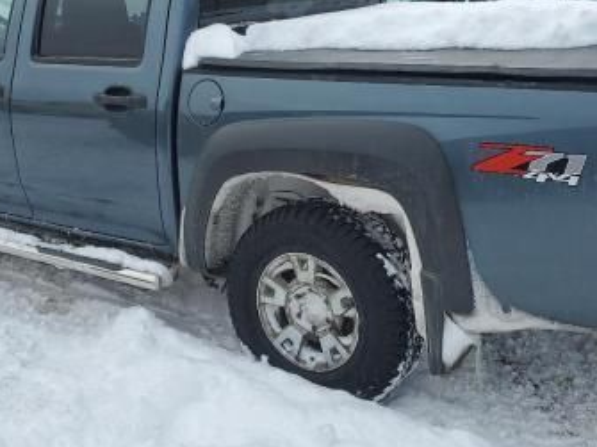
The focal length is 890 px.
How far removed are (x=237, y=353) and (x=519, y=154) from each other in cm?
162

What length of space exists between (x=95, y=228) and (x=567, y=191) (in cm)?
219

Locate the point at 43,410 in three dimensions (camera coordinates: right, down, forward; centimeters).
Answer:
(-97, 71, 338)

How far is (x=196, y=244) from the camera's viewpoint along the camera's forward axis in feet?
11.9

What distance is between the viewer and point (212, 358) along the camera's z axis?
3.63m

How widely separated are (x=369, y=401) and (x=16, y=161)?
6.69ft

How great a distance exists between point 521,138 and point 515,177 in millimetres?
123

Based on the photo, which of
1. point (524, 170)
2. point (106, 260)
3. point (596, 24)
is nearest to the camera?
point (524, 170)

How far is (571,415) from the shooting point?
11.5 ft

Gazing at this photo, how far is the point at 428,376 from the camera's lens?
3.76 m

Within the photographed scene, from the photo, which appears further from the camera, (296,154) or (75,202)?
(75,202)

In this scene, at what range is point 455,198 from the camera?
9.62ft

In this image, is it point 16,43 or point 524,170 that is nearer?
point 524,170

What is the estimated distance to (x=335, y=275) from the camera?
336cm

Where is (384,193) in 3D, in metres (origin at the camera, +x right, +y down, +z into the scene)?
(0.30, -0.11, 3.16)

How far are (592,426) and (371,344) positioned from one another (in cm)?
91

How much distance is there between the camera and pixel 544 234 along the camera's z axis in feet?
9.19

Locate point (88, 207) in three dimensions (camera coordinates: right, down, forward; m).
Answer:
(-0.95, -0.07, 4.00)

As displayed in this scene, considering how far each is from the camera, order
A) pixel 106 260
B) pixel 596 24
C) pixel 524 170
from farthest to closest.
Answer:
pixel 106 260, pixel 596 24, pixel 524 170

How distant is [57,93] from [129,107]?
435mm

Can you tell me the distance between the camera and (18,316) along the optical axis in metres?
4.34

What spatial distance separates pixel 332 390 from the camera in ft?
11.1

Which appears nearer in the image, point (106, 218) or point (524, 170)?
point (524, 170)
